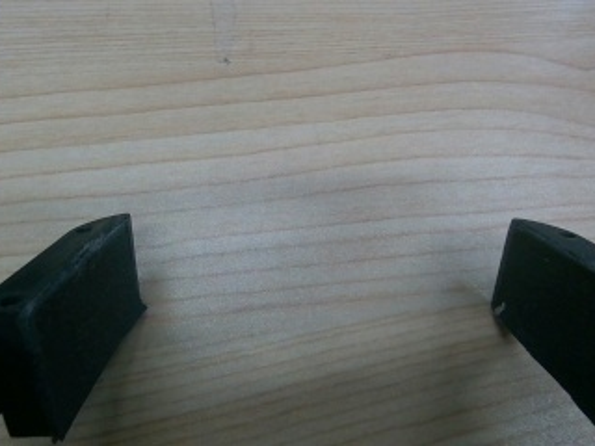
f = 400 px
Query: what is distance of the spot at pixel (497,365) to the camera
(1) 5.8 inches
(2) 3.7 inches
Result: 2
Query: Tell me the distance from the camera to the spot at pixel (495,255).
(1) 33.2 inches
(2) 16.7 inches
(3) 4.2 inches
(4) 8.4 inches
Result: 3
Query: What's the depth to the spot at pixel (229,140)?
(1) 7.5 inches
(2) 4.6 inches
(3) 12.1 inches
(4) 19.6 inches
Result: 2
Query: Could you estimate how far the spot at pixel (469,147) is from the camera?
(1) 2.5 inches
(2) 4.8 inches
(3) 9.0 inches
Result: 2
